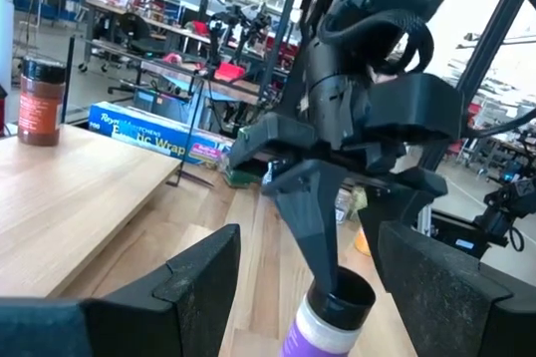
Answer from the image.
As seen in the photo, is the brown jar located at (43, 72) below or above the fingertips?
above
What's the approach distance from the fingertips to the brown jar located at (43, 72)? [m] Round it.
0.30 meters
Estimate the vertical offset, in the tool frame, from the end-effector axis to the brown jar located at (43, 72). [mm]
47 millimeters up
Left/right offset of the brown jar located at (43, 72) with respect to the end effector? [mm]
289 millimeters left
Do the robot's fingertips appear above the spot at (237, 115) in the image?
no
